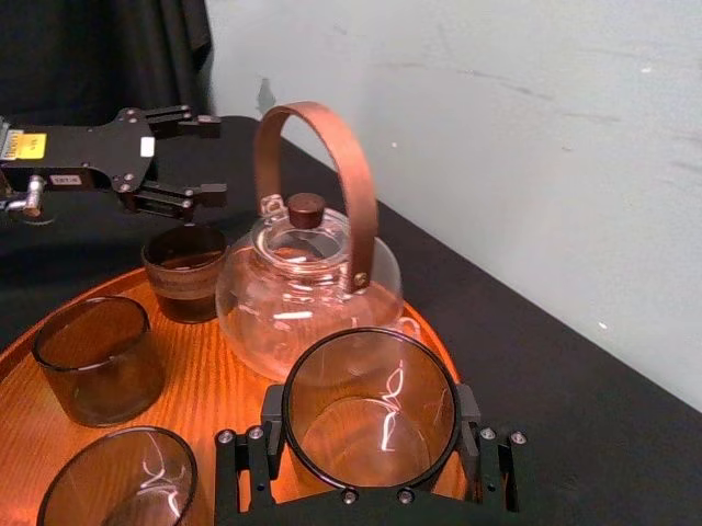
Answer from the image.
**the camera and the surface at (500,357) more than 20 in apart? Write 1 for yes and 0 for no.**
0

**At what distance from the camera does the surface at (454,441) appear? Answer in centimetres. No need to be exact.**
Somewhere near 16 cm.

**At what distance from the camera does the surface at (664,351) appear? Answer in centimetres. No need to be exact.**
It's about 33 cm away.

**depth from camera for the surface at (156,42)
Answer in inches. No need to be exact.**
The depth is 33 in.

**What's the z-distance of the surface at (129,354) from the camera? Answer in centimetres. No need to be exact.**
That's 26 cm.

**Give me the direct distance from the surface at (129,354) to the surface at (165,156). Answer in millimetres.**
About 470 mm, straight-line.

